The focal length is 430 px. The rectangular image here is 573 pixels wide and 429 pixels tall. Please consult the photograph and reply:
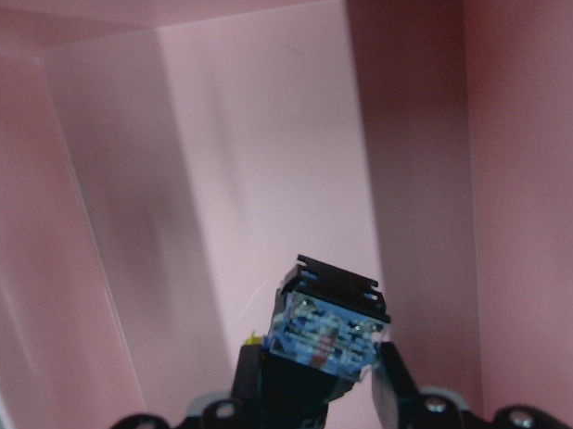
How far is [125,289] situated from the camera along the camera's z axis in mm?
245

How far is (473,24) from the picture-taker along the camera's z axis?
0.221m

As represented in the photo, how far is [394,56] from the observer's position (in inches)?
8.99

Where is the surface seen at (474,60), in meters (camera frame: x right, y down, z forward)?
(0.099, -0.081, 0.227)

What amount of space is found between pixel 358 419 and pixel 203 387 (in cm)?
10.2

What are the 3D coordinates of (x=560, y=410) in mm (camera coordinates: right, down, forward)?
(137, 98, 214)

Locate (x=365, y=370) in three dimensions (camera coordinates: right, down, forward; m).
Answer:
(0.026, 0.050, 0.140)

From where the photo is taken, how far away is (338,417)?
278 mm

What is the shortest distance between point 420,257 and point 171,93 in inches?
6.62

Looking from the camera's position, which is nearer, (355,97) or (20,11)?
(20,11)

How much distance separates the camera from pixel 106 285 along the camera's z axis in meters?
0.244

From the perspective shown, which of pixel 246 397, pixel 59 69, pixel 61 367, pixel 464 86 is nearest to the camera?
pixel 246 397

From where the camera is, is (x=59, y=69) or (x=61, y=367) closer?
(x=61, y=367)

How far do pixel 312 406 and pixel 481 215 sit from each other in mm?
162

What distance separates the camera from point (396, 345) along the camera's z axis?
270 millimetres

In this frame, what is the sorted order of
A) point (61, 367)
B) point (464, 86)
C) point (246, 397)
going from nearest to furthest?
point (246, 397) < point (61, 367) < point (464, 86)

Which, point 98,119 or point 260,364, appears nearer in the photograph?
point 260,364

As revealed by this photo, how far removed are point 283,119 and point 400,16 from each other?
0.263 feet

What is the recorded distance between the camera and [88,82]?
8.57 inches

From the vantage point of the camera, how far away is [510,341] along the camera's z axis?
245 millimetres

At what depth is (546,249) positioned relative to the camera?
0.663 ft

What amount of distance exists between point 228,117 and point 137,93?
0.048 m

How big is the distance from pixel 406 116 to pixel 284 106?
0.067 m
